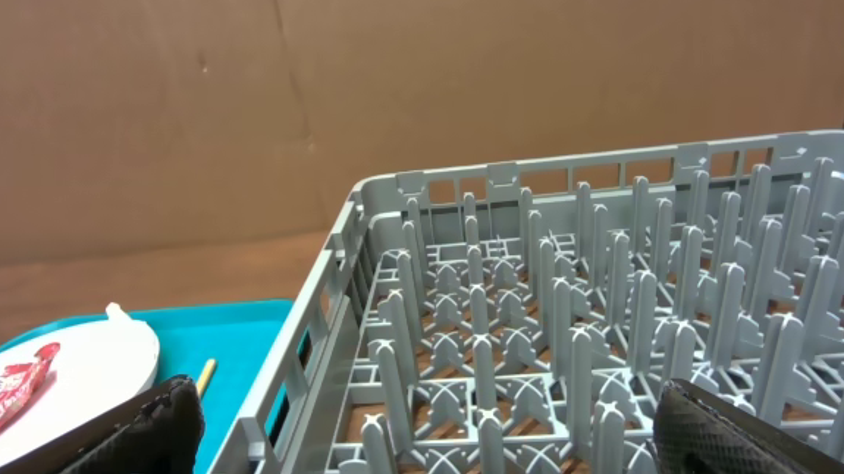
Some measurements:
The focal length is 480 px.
**Question:** Should the hand be moved left or right to match up with the teal tray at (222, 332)?
**Answer:** left

**Question:** What distance separates the teal tray from the camera, in metres? Number only.
**Answer:** 0.448

